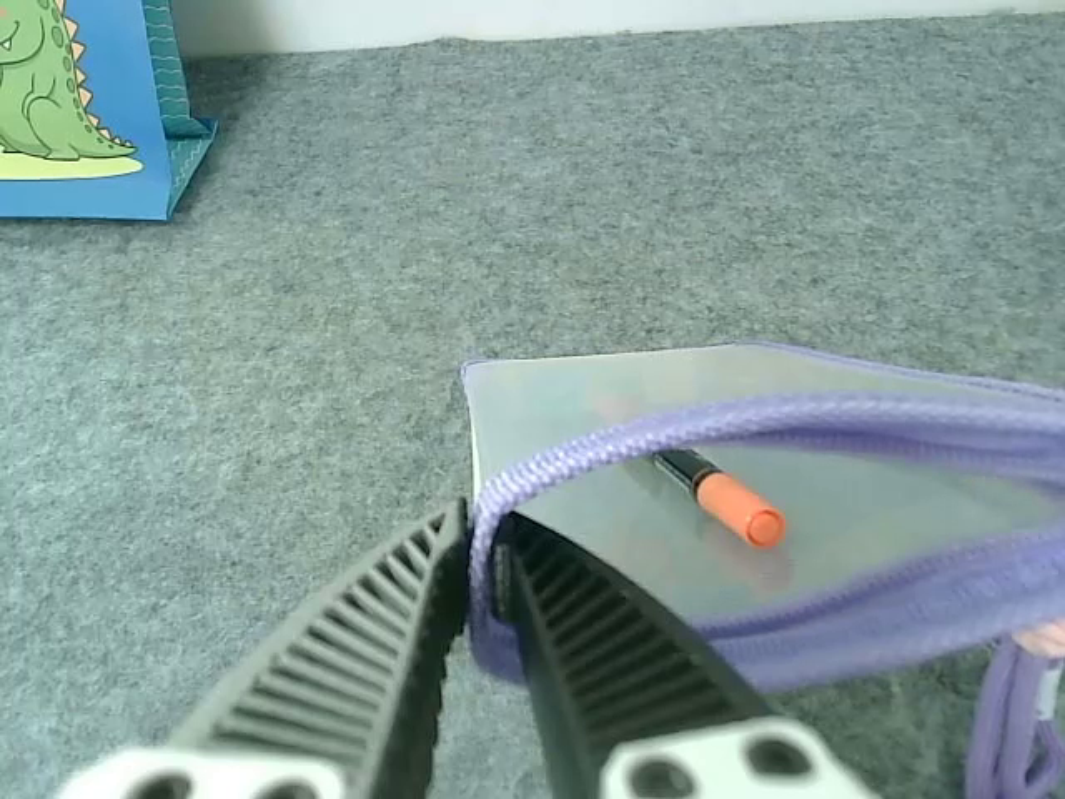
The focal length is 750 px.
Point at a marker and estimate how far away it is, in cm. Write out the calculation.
Pixel: (716, 490)
Edges: (706, 511), (731, 478)
Size in the image = √((731 - 706)² + (511 - 478)²) = 41 px
True size ≈ 1.5 cm
Depth = focal length × true size / size in the image = 750 × 1.5 / 41 = 27.4 cm
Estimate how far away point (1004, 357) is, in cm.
31.3
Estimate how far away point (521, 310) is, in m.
0.349
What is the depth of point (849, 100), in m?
0.404
